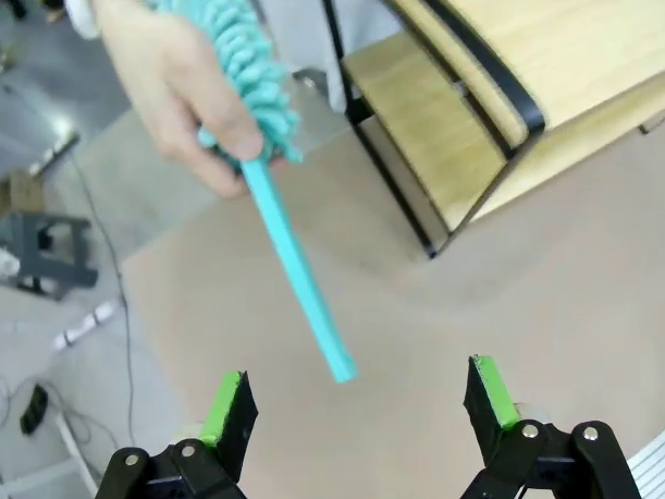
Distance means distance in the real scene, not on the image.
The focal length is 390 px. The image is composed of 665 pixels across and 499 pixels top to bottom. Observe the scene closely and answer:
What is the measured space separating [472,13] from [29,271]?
1614mm

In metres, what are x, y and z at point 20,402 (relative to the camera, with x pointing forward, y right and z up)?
(1.536, -1.688, -0.820)

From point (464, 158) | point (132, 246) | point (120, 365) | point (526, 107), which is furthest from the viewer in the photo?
point (132, 246)

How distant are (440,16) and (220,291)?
0.443 meters

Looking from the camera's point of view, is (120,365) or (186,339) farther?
(120,365)

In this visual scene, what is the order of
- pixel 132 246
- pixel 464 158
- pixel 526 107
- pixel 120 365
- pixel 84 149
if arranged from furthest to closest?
pixel 84 149
pixel 132 246
pixel 120 365
pixel 464 158
pixel 526 107

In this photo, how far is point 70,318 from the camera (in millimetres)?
1547

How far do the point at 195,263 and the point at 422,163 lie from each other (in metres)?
0.339

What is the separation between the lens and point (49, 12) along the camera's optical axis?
190.8 cm

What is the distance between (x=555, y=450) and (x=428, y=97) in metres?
0.320

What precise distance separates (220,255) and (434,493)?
16.62 inches

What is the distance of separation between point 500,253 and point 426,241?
0.314ft

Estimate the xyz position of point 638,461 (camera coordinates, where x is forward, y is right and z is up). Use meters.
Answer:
(0.381, 0.440, -0.301)

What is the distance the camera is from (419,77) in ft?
1.121

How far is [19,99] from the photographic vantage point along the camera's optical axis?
1.865 m

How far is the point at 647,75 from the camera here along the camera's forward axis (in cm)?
13.5

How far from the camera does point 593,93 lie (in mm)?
139

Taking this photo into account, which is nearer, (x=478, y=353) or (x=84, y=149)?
(x=478, y=353)

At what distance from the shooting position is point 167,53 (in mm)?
174

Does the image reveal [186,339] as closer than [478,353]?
No

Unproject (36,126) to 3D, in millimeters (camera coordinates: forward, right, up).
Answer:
(1813, -1769, 741)

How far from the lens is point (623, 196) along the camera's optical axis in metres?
0.444

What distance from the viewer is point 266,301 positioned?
1.628 feet
